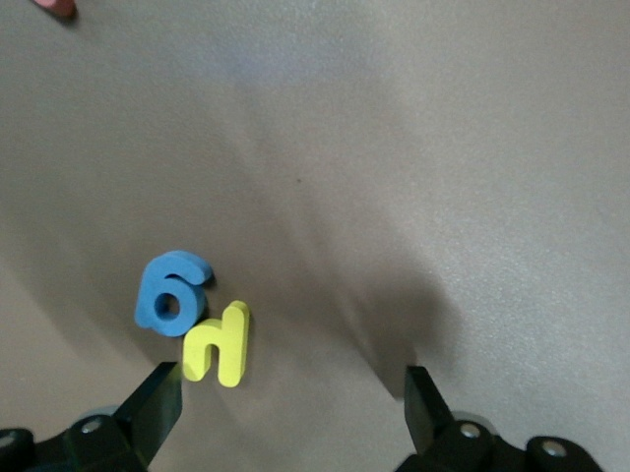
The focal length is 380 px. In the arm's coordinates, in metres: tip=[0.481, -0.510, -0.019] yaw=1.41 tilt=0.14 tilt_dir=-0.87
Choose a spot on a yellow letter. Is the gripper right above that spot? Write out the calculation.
Yellow letter: at (226, 333)
Spot straight below the gripper: (294, 384)
Error right in the picture ~ -0.021 m
Error up in the picture ~ 0.033 m
Picture right, in the arm's axes = (cos(yaw), sin(yaw)) = (cos(1.41), sin(1.41)) = (0.160, 0.987)
Picture up, in the arm's axes = (-sin(yaw), cos(yaw)) = (-0.987, 0.160)
Move = error right * picture right + error up * picture up = -0.021 * (0.160, 0.987) + 0.033 * (-0.987, 0.160) = (-0.036, -0.015) m
Target = tip + move = (0.481, -0.510) + (-0.036, -0.015) = (0.445, -0.525) m
Distance to move = sqrt((-0.036)**2 + (-0.015)**2) = 0.039 m
Lined up (within 0.02 m)? 0.039 >= 0.02, so no
